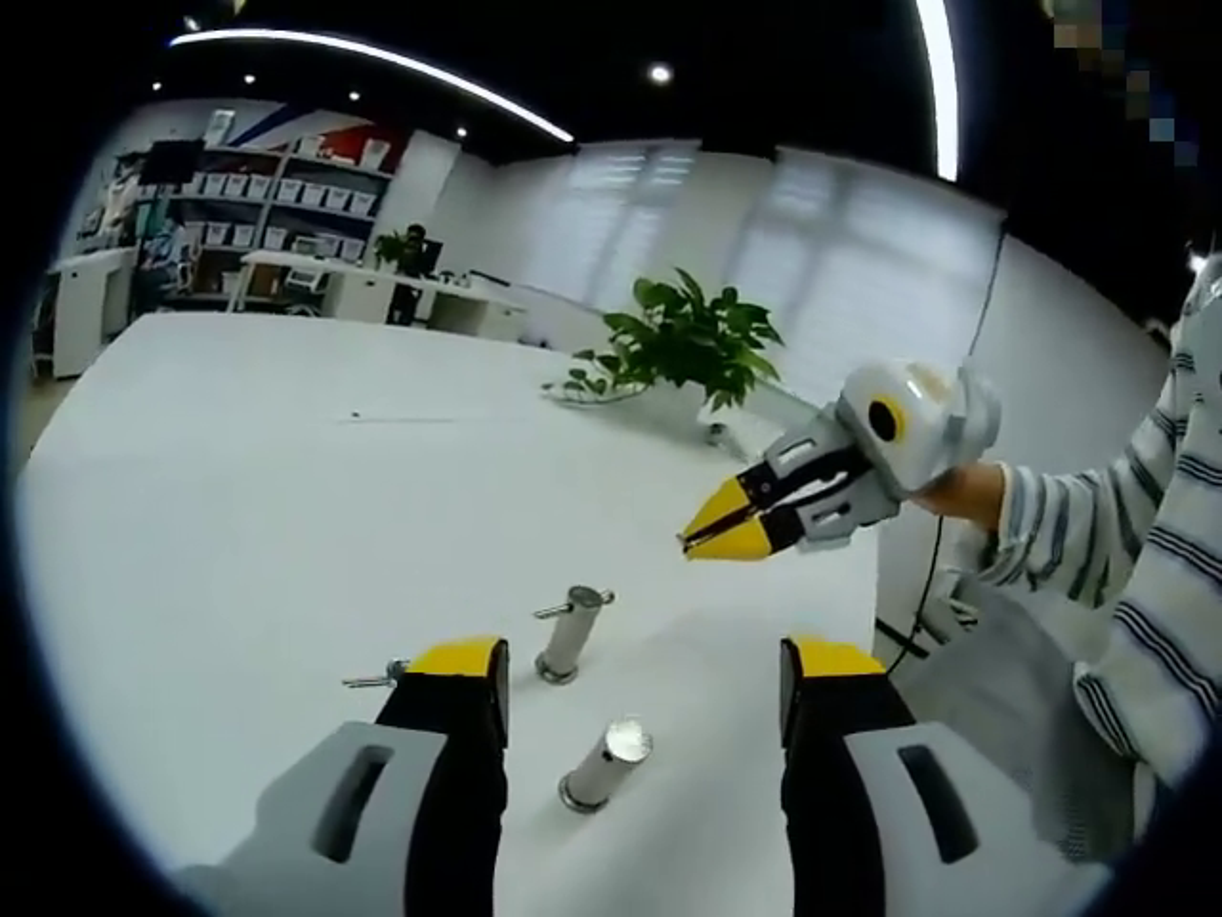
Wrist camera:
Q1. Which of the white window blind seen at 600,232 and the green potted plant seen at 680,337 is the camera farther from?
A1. white window blind

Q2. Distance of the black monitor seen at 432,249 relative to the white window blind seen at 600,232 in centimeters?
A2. 151.4

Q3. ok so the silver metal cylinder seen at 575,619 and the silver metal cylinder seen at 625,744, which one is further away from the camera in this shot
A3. silver metal cylinder seen at 575,619

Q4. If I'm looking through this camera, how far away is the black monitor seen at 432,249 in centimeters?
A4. 282.2

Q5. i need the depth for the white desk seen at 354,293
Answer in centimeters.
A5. 198.5

